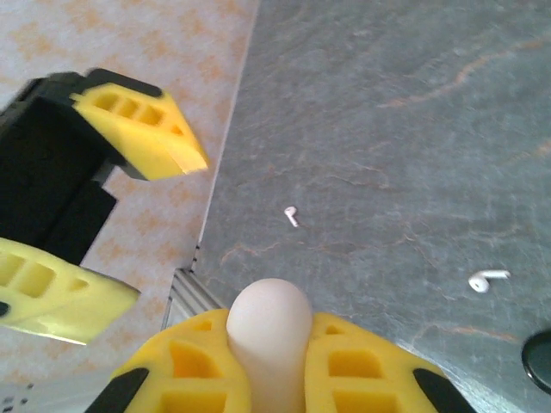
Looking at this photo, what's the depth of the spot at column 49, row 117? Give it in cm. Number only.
15.9
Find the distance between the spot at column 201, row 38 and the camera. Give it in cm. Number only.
70.6
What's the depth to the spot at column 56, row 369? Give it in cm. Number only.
70.0
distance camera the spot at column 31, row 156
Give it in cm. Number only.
15.6
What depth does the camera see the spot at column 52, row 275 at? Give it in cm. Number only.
11.7
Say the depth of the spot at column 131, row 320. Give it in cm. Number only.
77.6
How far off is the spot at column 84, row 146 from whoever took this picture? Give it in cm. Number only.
17.6
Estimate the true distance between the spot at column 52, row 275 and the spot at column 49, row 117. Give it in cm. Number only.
8.4
